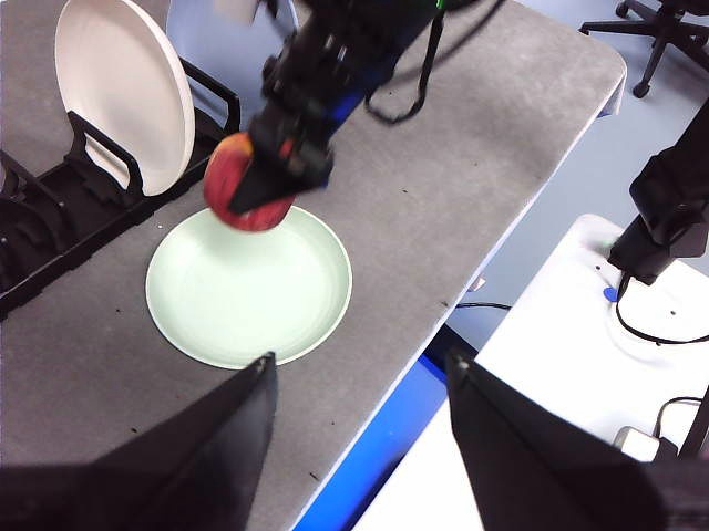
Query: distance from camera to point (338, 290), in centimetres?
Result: Close to 51.6cm.
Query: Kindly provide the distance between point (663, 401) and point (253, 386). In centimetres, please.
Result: It's about 53.2cm.
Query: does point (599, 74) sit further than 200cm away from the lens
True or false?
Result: false
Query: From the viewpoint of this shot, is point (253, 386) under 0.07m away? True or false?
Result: false
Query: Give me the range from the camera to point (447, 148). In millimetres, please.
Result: Depth: 659mm.
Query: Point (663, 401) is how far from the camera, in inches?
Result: The camera is 20.2in from point (663, 401).
